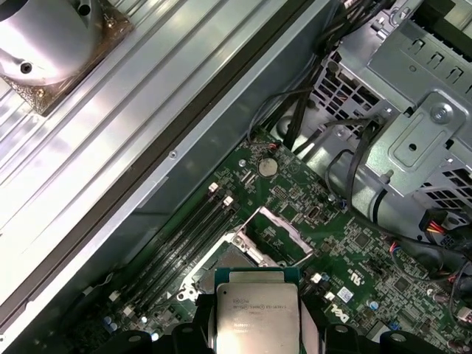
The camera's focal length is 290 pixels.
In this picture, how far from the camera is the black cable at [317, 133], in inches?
About 13.0 inches.

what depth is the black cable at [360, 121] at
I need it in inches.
About 11.1 inches.

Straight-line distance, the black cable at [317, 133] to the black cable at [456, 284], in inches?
About 8.0 inches.

